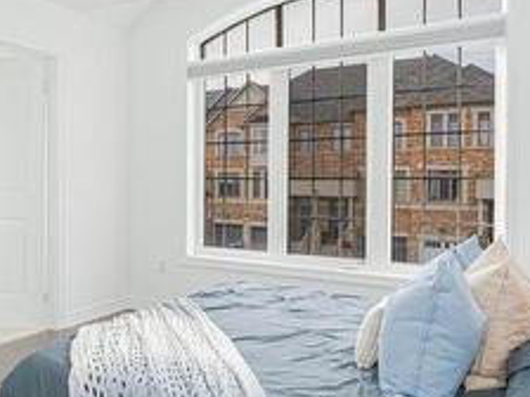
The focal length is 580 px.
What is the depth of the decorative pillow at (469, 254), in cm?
219.1
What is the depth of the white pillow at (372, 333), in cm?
189.7
